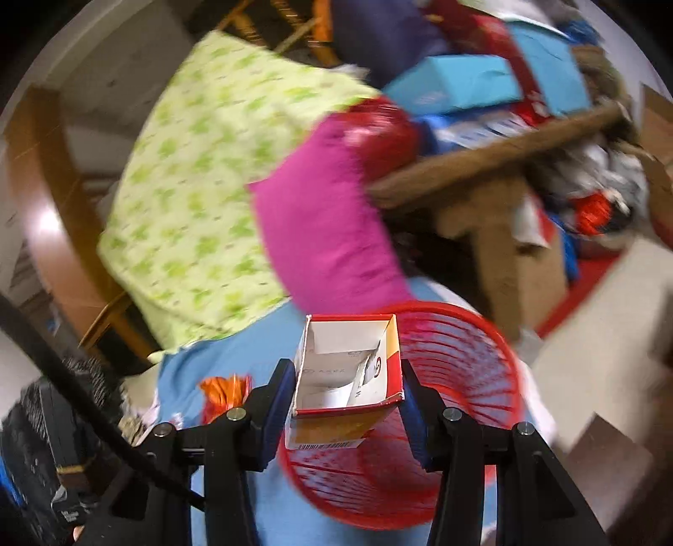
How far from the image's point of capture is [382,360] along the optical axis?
12.1 centimetres

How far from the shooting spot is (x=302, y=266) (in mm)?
437

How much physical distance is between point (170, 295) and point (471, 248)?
117.4 centimetres

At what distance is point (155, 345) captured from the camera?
1105 millimetres

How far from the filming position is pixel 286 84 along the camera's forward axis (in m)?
0.578

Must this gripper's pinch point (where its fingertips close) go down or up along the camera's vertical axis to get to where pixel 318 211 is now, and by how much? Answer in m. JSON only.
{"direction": "up", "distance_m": 0.154}

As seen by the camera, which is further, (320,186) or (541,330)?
(541,330)

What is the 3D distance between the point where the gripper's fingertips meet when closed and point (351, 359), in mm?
9

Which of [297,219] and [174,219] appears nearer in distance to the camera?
[297,219]

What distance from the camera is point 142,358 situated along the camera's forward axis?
1.008m

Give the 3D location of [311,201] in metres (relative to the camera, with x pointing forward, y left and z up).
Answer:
(0.344, 0.041, 0.133)

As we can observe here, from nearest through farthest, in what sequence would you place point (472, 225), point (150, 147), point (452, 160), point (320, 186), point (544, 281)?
point (320, 186)
point (452, 160)
point (472, 225)
point (544, 281)
point (150, 147)

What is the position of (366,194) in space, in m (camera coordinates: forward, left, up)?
(0.322, -0.033, 0.134)

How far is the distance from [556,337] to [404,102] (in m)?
0.855

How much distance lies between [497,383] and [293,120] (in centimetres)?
69.1

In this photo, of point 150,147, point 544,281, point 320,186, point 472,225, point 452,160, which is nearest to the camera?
point 320,186

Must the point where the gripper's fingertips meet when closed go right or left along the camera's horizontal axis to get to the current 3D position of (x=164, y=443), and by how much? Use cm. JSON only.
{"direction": "left", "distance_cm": 5.4}

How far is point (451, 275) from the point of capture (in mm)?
845

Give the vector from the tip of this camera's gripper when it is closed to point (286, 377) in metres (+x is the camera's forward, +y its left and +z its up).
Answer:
(-0.030, 0.023, 0.004)

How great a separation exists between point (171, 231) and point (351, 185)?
3.536 ft

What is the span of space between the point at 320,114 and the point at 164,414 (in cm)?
103.0

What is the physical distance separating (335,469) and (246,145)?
0.877 meters

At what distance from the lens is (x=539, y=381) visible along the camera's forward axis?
58.5 centimetres

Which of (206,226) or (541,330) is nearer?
(541,330)

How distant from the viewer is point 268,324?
81.8cm

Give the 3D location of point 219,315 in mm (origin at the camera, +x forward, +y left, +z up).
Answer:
(1000, 508, -81)

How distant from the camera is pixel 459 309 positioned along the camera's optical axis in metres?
0.258
